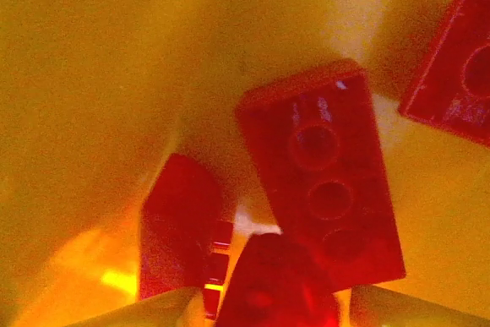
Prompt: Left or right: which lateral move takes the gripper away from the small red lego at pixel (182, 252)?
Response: Right

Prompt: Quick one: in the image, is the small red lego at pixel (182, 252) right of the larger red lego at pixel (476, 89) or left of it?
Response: Left

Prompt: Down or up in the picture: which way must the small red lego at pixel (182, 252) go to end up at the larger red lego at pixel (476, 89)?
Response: Up

